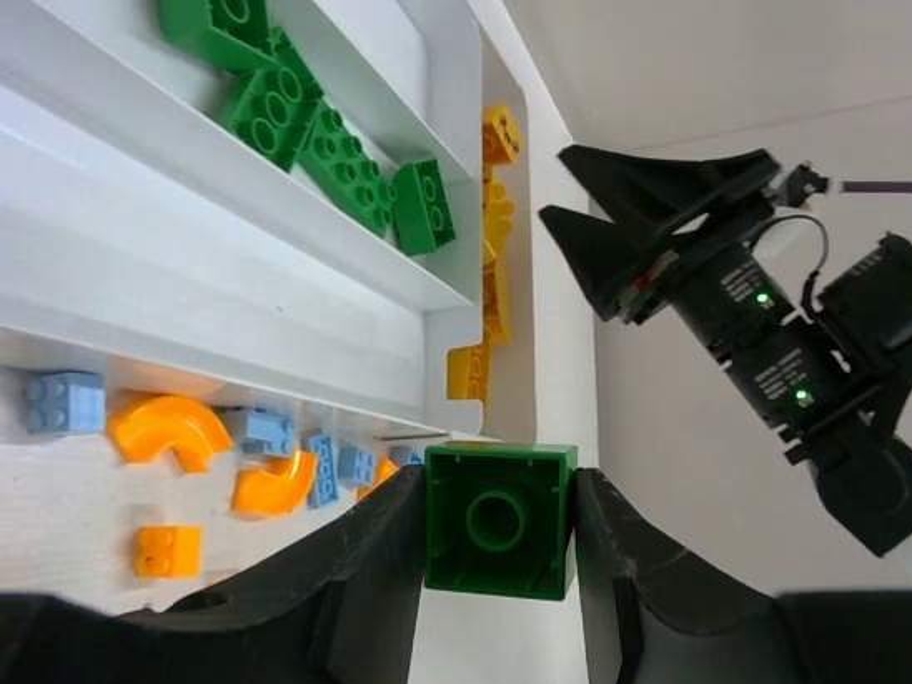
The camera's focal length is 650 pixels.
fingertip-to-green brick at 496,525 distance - 11 mm
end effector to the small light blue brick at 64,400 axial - 29 mm
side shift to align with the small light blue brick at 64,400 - left by 120 mm
